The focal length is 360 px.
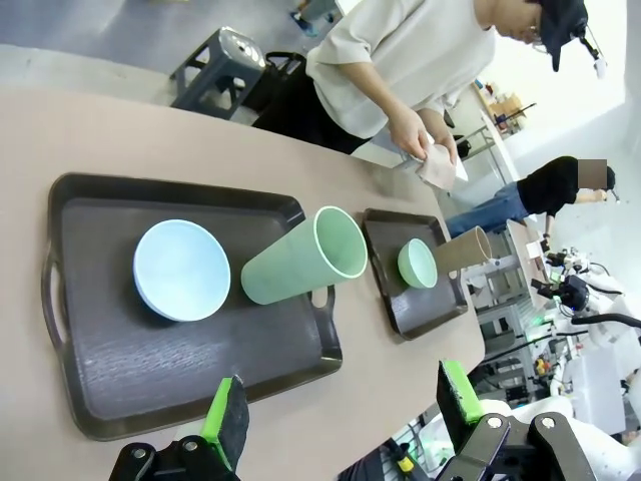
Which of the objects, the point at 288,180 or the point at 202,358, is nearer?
the point at 202,358

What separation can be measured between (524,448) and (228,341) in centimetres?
43.7

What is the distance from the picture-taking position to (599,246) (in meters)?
3.084

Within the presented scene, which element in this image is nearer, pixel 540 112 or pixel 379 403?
pixel 379 403

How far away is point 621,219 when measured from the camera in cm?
292.3

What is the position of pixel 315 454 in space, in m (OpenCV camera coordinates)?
(0.004, 0.328, 0.516)

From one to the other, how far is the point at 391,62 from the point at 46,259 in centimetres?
78.3

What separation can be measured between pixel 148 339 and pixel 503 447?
38.9cm

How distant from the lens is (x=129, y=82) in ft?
4.817

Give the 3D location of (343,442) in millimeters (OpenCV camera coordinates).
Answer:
(52, 339, 573)

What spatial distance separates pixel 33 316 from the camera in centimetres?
28.4

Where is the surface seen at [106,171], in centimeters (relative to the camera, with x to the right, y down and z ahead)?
(-26.7, -9.9, 41.0)

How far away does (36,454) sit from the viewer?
0.760 ft

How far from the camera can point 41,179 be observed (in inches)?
13.05

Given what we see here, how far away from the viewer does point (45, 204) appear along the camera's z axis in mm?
330

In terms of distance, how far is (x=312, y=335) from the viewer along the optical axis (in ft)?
1.960

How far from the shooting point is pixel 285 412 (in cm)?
50.6

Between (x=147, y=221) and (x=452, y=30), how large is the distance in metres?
0.751

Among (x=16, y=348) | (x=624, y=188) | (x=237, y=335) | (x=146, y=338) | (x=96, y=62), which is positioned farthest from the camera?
(x=624, y=188)

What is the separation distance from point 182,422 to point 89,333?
0.471ft

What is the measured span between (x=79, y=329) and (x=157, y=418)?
128mm

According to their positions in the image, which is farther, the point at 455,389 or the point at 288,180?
the point at 288,180

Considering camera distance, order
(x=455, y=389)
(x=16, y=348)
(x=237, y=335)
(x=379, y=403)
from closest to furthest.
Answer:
(x=455, y=389) < (x=16, y=348) < (x=237, y=335) < (x=379, y=403)
